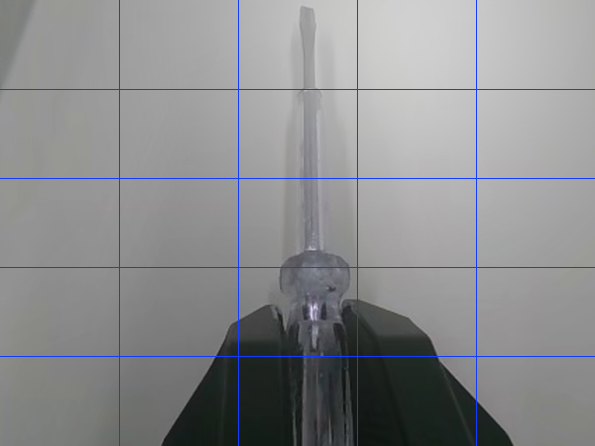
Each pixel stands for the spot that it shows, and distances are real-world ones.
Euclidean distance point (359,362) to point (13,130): 10 cm
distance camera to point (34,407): 10 cm
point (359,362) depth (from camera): 8 cm
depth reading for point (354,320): 9 cm
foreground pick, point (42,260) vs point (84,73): point (42,260)
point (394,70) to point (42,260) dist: 9 cm
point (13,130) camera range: 13 cm
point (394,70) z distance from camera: 13 cm
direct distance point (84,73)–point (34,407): 8 cm
